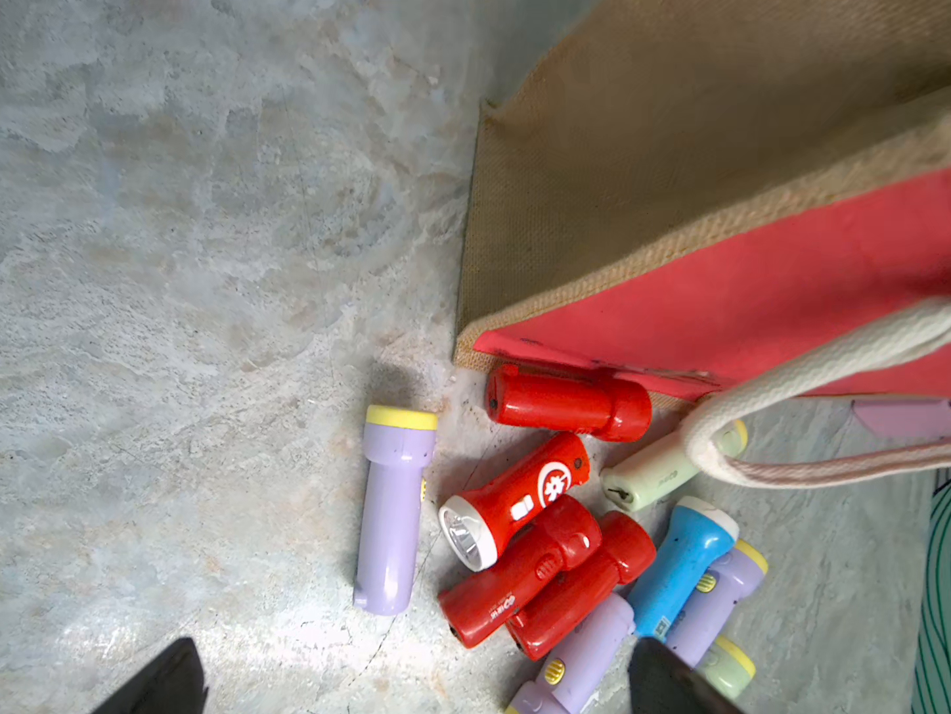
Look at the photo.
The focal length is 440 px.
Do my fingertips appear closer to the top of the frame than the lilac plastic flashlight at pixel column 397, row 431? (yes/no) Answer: No.
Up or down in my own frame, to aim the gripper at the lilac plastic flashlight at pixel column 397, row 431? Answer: Down.
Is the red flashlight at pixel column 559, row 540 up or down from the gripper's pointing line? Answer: Down.
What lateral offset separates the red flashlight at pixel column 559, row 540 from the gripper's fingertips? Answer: Right by 10.1 cm.
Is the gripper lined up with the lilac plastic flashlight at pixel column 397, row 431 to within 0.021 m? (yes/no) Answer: No.
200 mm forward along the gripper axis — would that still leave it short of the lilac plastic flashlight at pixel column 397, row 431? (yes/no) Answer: No.
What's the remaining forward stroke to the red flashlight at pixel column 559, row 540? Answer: About 16.9 cm.
